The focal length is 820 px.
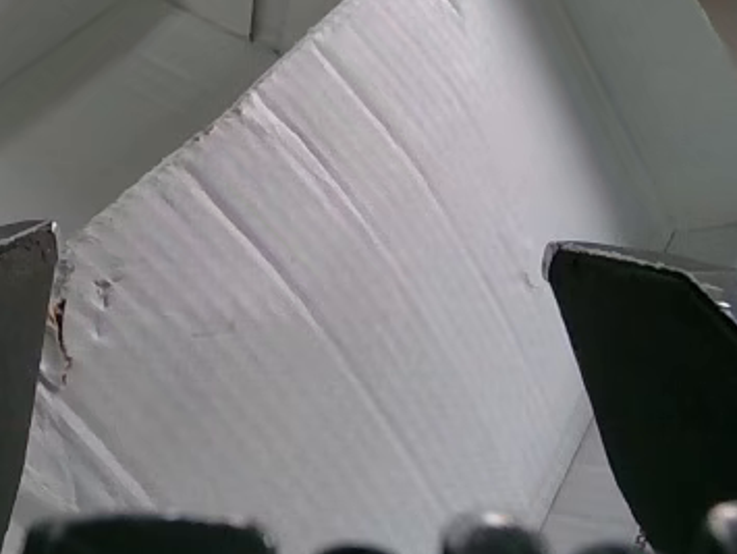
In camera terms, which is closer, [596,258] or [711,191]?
[596,258]

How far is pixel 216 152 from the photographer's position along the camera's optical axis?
0.157m

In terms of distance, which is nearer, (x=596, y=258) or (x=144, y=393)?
(x=596, y=258)

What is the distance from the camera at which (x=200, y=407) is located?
146mm

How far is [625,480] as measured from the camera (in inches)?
3.53

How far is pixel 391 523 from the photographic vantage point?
0.176 metres

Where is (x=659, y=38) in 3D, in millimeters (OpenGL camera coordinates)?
(85, 70, -249)

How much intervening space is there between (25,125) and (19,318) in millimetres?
225

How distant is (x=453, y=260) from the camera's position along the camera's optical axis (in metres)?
0.202

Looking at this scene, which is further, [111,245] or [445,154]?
[445,154]

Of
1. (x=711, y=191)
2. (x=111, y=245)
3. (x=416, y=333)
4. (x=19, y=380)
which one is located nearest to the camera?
(x=19, y=380)

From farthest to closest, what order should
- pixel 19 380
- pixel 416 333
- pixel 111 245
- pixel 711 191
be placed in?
pixel 711 191 → pixel 416 333 → pixel 111 245 → pixel 19 380

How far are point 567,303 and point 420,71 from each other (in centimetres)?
11.5

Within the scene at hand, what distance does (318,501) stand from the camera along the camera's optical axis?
0.164 metres

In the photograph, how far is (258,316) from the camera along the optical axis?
0.159 metres

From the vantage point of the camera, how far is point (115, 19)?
12.75 inches

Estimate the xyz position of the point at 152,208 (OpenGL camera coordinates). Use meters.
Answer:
(-0.039, 0.012, -0.144)

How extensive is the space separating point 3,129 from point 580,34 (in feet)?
0.647

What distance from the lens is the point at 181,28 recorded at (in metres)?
0.326

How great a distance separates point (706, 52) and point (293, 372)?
0.536 ft

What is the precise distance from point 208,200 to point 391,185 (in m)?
0.051

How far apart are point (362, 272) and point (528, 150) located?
7.7cm

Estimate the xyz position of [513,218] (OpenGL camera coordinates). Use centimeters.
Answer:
(3.7, 1.6, -22.3)
